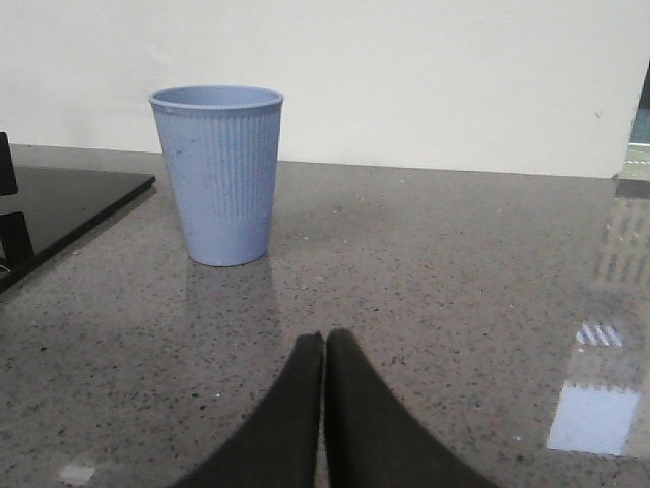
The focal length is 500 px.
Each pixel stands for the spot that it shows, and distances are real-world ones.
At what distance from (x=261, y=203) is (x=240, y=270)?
4.7 centimetres

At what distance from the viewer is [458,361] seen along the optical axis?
24.9 centimetres

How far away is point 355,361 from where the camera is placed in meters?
0.091

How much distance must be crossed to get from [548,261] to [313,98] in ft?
0.996

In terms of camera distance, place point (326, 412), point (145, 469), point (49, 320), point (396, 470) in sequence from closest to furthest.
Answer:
1. point (396, 470)
2. point (326, 412)
3. point (145, 469)
4. point (49, 320)

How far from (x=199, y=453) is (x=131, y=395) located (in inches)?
1.89

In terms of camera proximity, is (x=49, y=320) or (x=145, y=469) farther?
(x=49, y=320)

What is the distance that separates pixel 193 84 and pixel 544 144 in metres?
0.385

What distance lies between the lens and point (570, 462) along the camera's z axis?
7.70 inches

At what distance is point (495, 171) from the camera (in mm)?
551

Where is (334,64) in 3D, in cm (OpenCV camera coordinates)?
(0.6, -17.7, 52.4)

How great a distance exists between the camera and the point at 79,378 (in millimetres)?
231

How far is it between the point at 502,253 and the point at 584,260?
0.057 meters

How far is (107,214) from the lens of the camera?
0.406m

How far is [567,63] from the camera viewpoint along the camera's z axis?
500mm

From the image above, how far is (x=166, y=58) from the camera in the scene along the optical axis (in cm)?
54.1

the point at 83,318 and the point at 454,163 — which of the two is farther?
the point at 454,163

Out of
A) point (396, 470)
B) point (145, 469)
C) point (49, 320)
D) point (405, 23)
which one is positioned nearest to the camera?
point (396, 470)

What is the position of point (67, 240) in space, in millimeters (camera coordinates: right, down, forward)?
(-186, 5, 356)

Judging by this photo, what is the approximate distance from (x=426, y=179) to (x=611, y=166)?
20.3 centimetres

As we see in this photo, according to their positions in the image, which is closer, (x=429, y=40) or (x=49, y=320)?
(x=49, y=320)

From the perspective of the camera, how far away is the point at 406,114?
53.6 cm

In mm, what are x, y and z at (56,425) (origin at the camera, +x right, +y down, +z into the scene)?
(-111, 78, 205)
